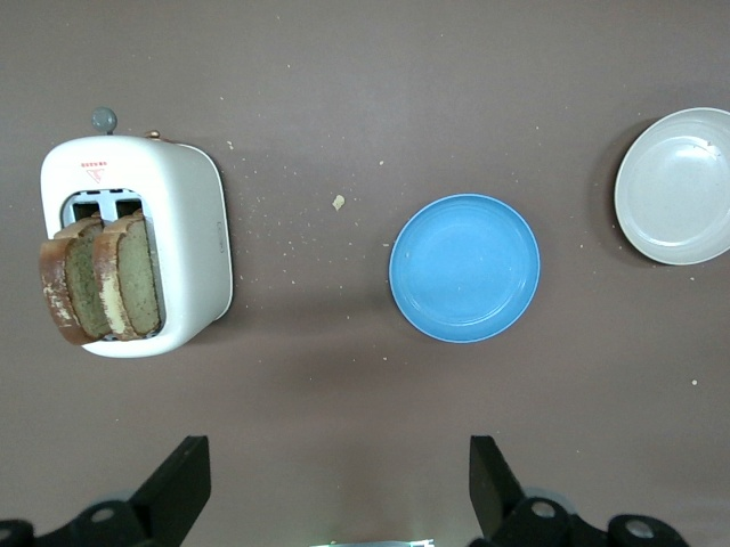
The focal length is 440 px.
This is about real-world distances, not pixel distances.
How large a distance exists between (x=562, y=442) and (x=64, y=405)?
0.731 m

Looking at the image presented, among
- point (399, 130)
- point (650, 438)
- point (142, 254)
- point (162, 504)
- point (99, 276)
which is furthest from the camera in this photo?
point (650, 438)

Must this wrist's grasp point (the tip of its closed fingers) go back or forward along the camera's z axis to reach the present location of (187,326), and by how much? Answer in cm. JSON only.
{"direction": "forward", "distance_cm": 29.2}

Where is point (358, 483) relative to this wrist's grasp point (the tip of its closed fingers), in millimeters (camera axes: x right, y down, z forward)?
(-5, 248, 499)

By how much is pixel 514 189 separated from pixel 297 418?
442 mm

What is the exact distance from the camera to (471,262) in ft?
1.954

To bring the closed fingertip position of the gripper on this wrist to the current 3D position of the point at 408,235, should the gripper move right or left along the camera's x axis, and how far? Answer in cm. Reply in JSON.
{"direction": "right", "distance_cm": 6.3}

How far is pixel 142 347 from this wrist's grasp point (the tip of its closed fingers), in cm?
35.9

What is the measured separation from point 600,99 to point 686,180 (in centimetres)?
15.7

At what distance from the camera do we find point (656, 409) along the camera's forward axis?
0.646 meters

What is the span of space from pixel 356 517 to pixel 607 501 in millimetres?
388

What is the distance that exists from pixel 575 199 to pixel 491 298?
17.1 cm

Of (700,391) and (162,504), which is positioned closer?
(162,504)

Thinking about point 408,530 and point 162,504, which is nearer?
point 162,504

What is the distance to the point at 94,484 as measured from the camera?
0.658 metres

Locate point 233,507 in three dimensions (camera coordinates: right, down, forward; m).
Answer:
(-0.207, 0.350, 0.669)

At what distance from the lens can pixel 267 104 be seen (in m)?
0.555

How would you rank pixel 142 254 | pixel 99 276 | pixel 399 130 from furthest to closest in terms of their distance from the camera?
pixel 399 130 > pixel 142 254 > pixel 99 276

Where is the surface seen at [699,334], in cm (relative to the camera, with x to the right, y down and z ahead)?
(47.2, 8.0, 62.4)

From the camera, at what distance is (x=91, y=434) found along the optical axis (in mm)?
642

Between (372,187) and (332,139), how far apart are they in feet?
0.260

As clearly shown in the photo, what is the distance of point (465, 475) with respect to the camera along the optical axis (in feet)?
2.176

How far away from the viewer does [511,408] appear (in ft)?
2.108

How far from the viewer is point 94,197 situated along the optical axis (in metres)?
0.421

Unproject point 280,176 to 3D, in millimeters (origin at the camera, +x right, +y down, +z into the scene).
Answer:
(-115, -133, 573)

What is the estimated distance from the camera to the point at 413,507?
67.3 cm
